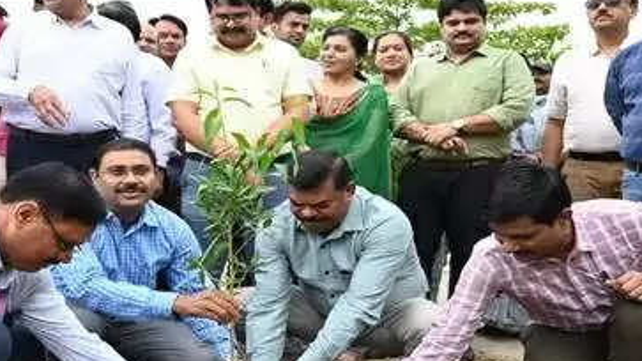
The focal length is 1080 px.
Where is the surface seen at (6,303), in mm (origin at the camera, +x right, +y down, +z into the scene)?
(-999, 390, 3370)

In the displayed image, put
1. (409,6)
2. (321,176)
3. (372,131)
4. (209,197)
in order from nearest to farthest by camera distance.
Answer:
(209,197) → (321,176) → (372,131) → (409,6)

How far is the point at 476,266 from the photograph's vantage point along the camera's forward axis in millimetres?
3752

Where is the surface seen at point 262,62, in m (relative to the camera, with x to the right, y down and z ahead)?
(-0.29, -0.58, 5.39)

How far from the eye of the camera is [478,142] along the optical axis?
19.5 feet

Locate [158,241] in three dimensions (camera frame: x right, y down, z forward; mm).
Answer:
(-658, 246, 4338)

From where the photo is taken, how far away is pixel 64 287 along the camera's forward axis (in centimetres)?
413

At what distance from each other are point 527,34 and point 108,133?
21.0 meters

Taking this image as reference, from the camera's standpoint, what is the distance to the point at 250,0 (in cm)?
541

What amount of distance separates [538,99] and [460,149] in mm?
2726

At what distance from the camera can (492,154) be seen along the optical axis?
594 cm

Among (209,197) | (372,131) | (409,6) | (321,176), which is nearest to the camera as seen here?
(209,197)

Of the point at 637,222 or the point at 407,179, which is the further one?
the point at 407,179

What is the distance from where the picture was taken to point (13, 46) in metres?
5.27

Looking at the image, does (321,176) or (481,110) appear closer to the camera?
(321,176)

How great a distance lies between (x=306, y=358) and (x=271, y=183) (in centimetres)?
137

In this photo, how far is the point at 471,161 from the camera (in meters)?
5.93

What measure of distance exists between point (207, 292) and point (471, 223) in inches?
91.9

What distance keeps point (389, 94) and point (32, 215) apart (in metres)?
3.84

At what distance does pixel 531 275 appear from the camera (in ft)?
12.6

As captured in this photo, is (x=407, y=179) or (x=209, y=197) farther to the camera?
(x=407, y=179)

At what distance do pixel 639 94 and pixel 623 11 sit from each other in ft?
3.38

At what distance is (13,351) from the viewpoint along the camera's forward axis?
3.73m
